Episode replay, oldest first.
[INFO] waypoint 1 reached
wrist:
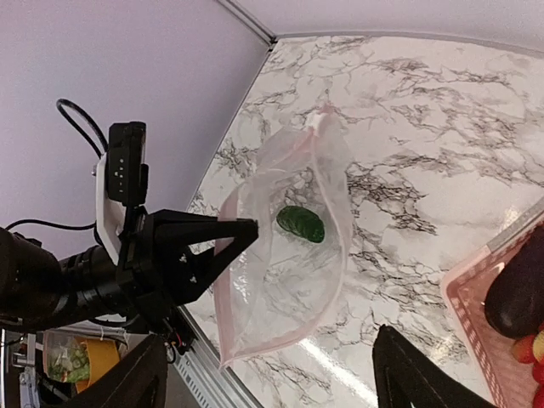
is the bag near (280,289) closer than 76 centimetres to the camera Yes
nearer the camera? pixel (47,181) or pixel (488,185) Pixel (488,185)
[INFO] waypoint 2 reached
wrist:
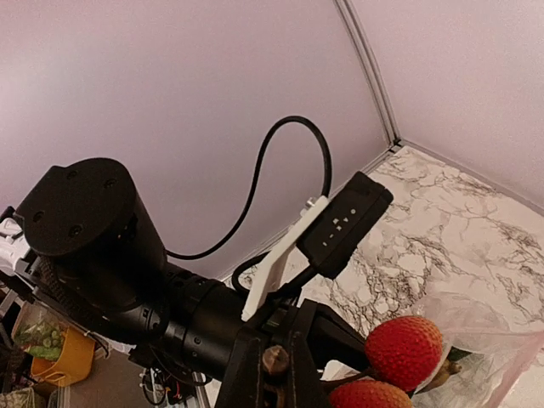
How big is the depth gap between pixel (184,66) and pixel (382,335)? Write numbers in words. Thirty-nine centimetres
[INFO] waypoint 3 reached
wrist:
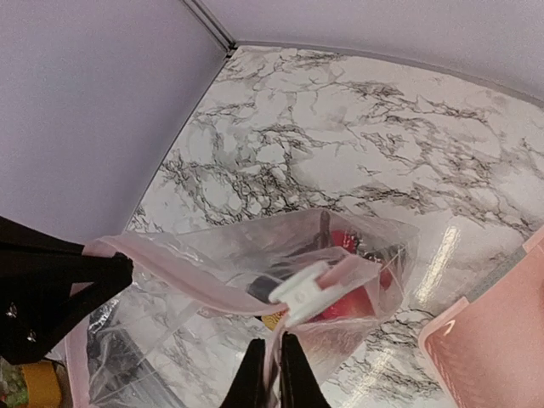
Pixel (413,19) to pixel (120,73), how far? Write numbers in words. Fifty-nine centimetres
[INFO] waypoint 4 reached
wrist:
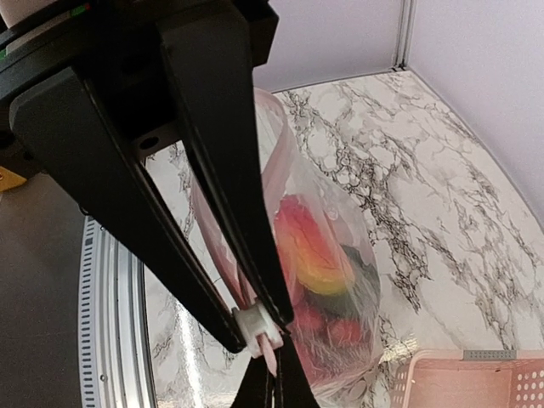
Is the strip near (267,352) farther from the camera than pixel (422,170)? No
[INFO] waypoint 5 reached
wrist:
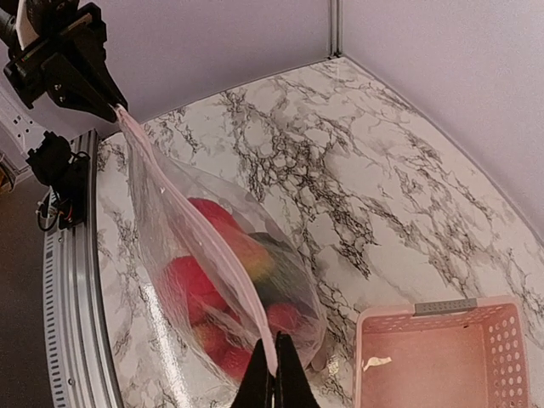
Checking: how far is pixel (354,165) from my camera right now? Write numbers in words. Fifty centimetres
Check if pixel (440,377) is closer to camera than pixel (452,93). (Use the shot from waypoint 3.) Yes
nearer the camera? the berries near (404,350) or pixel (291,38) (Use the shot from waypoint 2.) The berries near (404,350)
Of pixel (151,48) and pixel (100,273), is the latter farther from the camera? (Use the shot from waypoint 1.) No
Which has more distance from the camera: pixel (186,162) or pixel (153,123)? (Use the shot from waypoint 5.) Pixel (153,123)
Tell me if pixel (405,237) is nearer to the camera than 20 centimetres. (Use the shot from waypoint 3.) No
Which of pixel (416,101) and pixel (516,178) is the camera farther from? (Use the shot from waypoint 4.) Pixel (416,101)
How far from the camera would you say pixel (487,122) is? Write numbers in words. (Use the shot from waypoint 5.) Forty-three centimetres
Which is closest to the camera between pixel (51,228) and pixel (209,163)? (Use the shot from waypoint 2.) Pixel (51,228)
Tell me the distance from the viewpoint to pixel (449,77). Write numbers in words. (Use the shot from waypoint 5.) Forty-seven centimetres
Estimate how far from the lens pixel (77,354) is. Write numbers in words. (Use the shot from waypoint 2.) Sixty-four centimetres
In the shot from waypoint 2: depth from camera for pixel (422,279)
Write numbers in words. Forty-four centimetres
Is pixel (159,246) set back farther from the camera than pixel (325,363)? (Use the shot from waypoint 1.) No
